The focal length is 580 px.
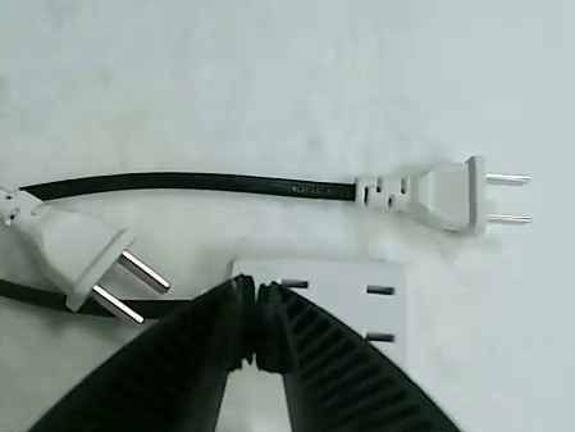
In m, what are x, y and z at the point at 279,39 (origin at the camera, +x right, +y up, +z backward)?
(-0.003, 0.059, -0.194)

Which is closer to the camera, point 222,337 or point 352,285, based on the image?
point 222,337

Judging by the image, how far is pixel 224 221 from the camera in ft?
0.565

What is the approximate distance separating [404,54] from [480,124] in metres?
0.035

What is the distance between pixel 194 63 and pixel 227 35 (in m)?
0.015

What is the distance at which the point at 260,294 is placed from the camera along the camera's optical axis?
13.4 centimetres

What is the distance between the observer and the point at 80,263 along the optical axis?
0.146 metres

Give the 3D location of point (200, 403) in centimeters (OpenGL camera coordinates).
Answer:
(-1.5, -3.1, -9.7)

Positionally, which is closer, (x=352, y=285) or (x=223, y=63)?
(x=352, y=285)

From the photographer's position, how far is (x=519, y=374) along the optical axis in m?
0.176

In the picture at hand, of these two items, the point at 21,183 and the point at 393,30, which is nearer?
the point at 21,183

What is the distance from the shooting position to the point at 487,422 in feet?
0.559

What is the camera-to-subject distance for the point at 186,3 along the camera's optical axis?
191 mm

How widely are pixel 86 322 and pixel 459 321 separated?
108 millimetres

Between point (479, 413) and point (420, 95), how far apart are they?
0.101 m

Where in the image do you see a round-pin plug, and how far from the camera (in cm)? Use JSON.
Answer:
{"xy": [78, 251], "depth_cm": 14.7}

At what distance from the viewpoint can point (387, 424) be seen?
0.089 meters

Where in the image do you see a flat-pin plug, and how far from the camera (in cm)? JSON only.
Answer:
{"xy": [442, 196], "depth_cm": 17.7}

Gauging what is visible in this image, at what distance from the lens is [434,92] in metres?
0.198
